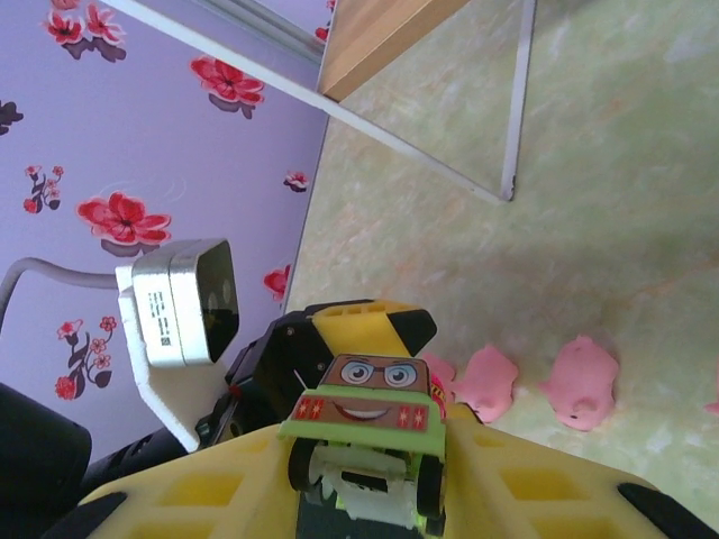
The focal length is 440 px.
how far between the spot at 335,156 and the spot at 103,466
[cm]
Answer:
About 49.4 cm.
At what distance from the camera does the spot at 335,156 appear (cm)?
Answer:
About 61.1 cm.
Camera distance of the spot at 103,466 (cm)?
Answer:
About 18.9 cm.
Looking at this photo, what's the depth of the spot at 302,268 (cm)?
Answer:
About 60.5 cm.
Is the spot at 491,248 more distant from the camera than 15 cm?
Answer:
Yes.
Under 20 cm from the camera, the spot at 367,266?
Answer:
No.
